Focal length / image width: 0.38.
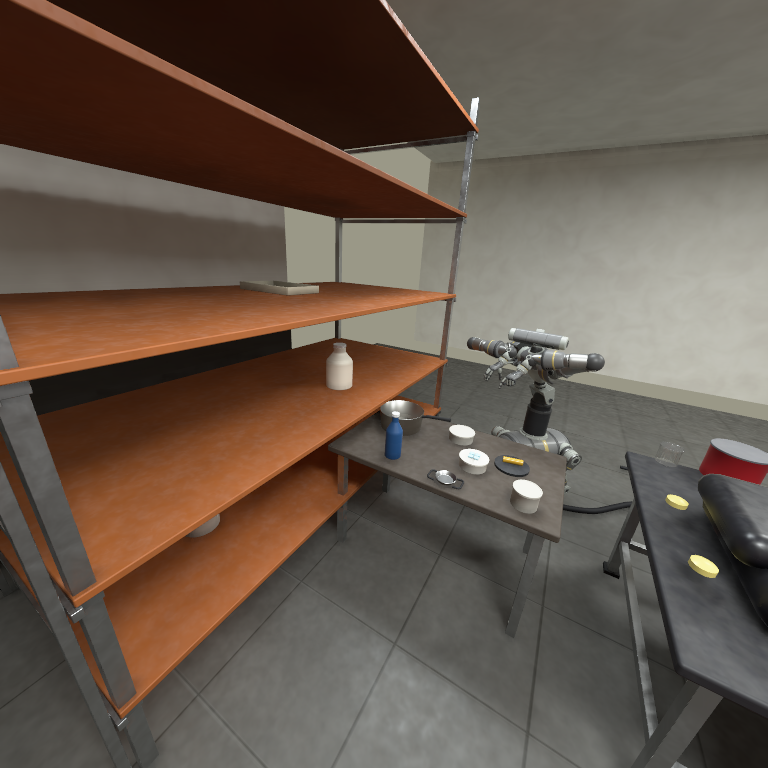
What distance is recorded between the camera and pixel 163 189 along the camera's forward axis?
87.85 inches

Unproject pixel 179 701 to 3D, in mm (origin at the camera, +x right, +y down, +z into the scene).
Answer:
(-830, 1289, 1314)

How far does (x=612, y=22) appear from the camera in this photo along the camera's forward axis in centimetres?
252.1

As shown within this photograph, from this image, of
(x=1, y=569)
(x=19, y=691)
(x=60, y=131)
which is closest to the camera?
(x=60, y=131)

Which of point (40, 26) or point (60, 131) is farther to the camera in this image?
point (60, 131)

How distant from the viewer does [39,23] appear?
58.2 centimetres

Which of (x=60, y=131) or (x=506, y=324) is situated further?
(x=506, y=324)

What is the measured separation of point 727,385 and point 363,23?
6.843 m

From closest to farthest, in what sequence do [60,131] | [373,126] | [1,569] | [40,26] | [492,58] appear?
[40,26] → [60,131] → [1,569] → [373,126] → [492,58]

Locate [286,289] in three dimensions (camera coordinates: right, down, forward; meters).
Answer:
(-0.603, -0.584, 2.000)

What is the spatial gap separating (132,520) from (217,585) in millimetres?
542

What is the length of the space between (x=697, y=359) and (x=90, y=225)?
298.04 inches

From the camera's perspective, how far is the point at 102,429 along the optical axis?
5.124ft

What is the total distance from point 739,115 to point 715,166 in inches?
34.53

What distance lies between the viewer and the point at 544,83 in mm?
3402

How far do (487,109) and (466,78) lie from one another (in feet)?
2.627

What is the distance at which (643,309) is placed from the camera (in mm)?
5369

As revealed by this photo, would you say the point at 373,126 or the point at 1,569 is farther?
the point at 373,126

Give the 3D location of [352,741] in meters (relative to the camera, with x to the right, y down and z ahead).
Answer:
(-0.120, 1.364, 1.235)

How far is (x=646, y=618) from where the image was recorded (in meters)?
1.746

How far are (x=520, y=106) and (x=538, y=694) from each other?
5422 mm

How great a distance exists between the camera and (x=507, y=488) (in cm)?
157.3

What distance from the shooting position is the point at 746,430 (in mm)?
4047
